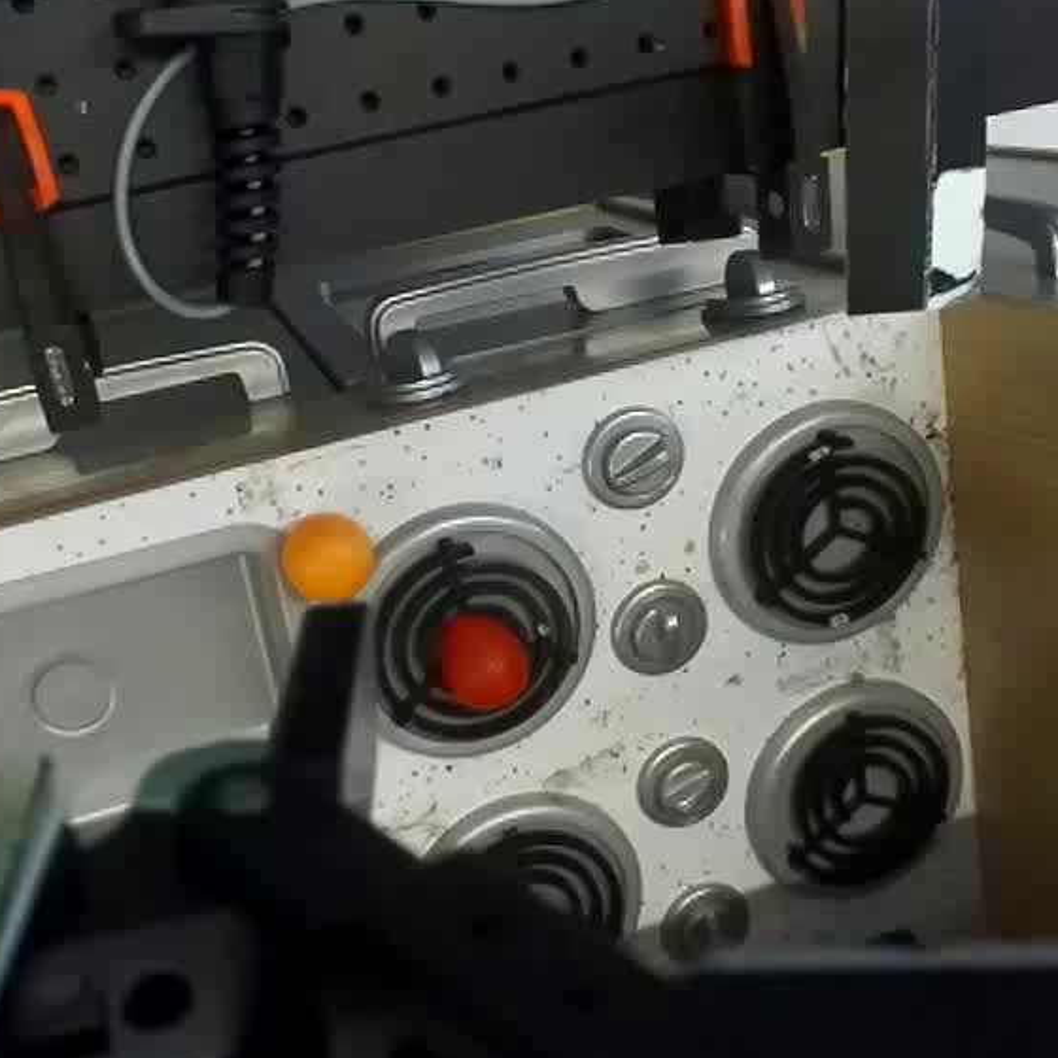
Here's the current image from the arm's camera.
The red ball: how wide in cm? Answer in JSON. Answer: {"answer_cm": 4.4}
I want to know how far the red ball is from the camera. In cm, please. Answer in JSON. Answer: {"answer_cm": 65.9}
